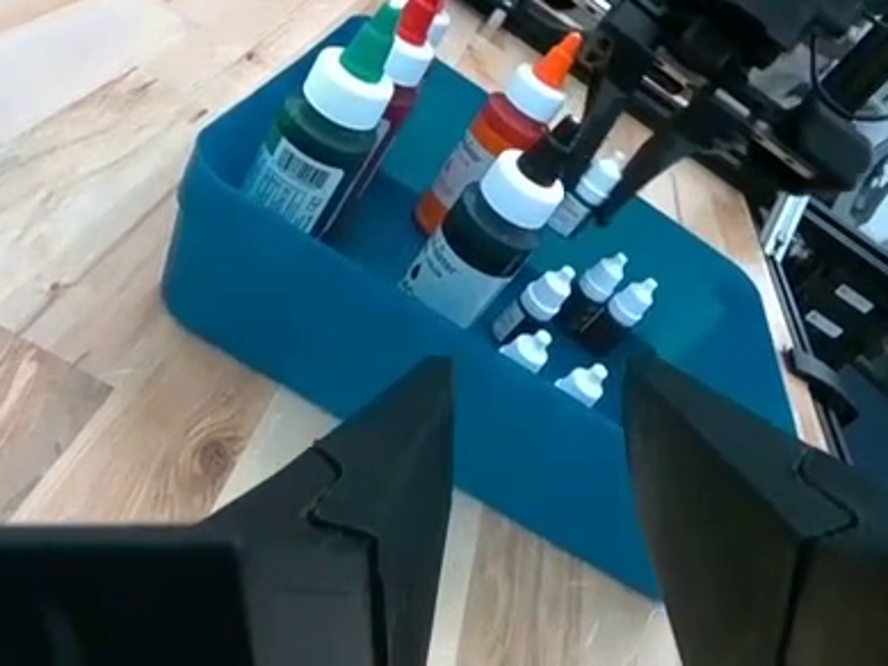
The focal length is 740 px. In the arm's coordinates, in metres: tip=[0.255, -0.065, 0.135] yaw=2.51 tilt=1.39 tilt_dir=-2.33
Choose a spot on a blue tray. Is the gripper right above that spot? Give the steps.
Blue tray: pixel (286, 297)
Going straight down, the gripper lands: below the image
Error right in the image: about -0.022 m
Error up in the image: about 0.123 m
Image right, in the arm's axes = (cos(yaw), sin(yaw)) = (cos(2.51), sin(2.51)) = (-0.807, 0.590)
Image up, in the arm's axes = (-sin(yaw), cos(yaw)) = (-0.590, -0.807)
Move = error right * image right + error up * image up = -0.022 * (-0.807, 0.590) + 0.123 * (-0.590, -0.807) = (-0.055, -0.112) m
Goal = tip + move = (0.255, -0.065) + (-0.055, -0.112) = (0.200, -0.177) m
Length of the move = sqrt((-0.055)^2 + (-0.112)^2) = 0.125 m
Lined up (within 0.02 m)? 0.125 >= 0.02, so no
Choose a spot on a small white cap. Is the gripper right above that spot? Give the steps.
Small white cap: pixel (633, 302)
Going straight down, the gripper lands: below the image
Error right in the image: about 0.143 m
Error up in the image: about 0.230 m
Image right, in the arm's axes = (cos(yaw), sin(yaw)) = (cos(2.51), sin(2.51)) = (-0.807, 0.590)
Image up, in the arm's axes = (-sin(yaw), cos(yaw)) = (-0.590, -0.807)
Move = error right * image right + error up * image up = 0.143 * (-0.807, 0.590) + 0.230 * (-0.590, -0.807) = (-0.251, -0.101) m
Goal = tip + move = (0.255, -0.065) + (-0.251, -0.101) = (0.004, -0.166) m
Length of the move = sqrt((-0.251)^2 + (-0.101)^2) = 0.271 m
Lined up (within 0.02 m)? 0.271 >= 0.02, so no
